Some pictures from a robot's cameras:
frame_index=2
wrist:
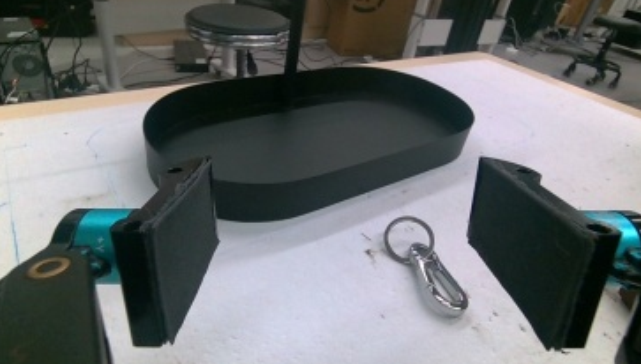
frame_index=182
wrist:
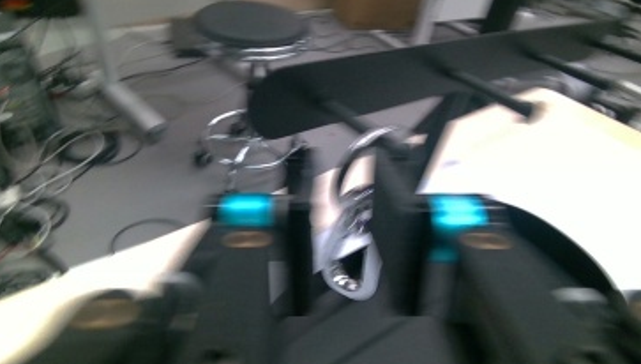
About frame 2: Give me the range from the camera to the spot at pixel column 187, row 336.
0.17 meters

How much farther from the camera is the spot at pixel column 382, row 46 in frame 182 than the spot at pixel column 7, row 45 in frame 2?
1.13 meters

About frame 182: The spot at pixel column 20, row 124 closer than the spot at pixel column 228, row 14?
no

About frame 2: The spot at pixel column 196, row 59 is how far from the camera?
2.11 meters

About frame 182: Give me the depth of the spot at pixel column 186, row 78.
1.77 meters

